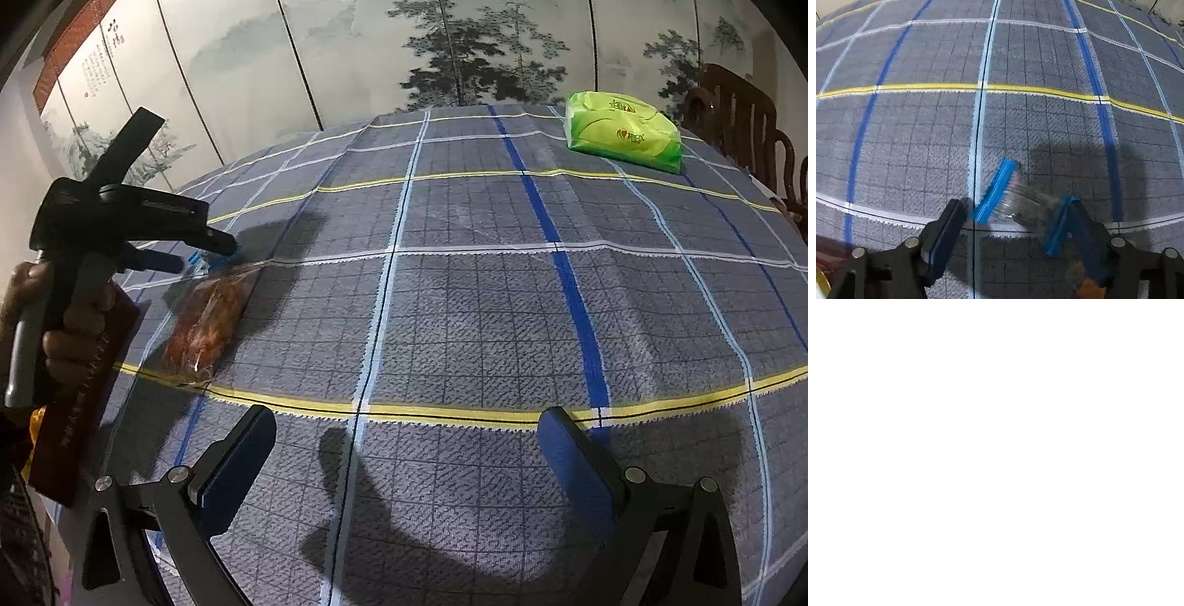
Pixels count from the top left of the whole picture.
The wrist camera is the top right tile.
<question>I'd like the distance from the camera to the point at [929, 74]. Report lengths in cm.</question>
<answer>16.4 cm</answer>
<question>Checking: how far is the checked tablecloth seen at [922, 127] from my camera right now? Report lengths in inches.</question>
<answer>5.7 in</answer>
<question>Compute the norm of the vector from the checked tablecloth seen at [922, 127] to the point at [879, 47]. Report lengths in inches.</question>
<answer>5.6 in</answer>
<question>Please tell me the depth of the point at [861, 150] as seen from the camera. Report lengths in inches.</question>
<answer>5.4 in</answer>
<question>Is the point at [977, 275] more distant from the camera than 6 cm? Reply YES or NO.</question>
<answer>YES</answer>
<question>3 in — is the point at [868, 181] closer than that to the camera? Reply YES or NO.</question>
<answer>NO</answer>
